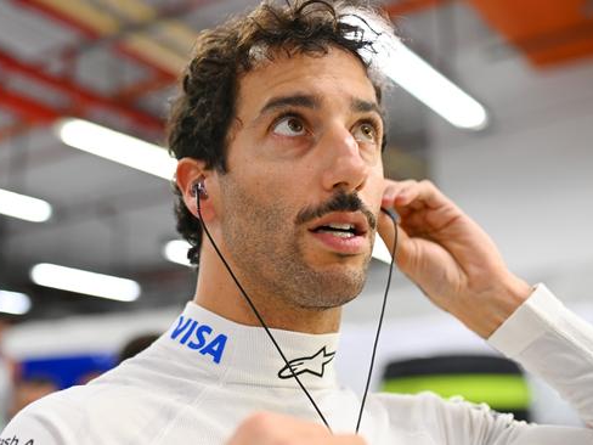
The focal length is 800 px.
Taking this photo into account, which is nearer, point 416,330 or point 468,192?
point 416,330

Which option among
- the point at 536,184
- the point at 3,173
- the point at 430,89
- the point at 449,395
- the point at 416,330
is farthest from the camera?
the point at 3,173

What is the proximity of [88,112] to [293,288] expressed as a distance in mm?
6208

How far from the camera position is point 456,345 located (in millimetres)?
3707

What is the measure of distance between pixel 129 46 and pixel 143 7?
17.9 inches

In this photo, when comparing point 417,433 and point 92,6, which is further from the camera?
point 92,6

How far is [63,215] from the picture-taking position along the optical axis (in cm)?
1093

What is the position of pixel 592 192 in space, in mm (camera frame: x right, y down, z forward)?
(2472, -249, 6845)

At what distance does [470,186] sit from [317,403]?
6.57m

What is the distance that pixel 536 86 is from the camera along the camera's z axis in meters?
7.24

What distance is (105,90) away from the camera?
7.79 meters

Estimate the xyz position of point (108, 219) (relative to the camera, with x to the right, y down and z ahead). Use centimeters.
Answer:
(-275, -4, 1166)

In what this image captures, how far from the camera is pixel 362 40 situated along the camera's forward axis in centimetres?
139

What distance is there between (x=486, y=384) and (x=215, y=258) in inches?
57.4

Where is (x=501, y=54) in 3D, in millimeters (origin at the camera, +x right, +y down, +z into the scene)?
(1759, -1448, 7006)

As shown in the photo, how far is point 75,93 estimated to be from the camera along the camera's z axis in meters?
6.61

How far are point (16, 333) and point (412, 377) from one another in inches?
217

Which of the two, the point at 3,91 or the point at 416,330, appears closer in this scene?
the point at 416,330

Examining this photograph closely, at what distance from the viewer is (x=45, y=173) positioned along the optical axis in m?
9.80

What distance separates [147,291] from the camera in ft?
47.9

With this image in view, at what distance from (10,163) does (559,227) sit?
6241 mm

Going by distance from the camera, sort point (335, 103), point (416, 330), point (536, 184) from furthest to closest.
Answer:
point (536, 184) > point (416, 330) > point (335, 103)

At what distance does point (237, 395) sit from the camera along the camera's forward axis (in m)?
1.15
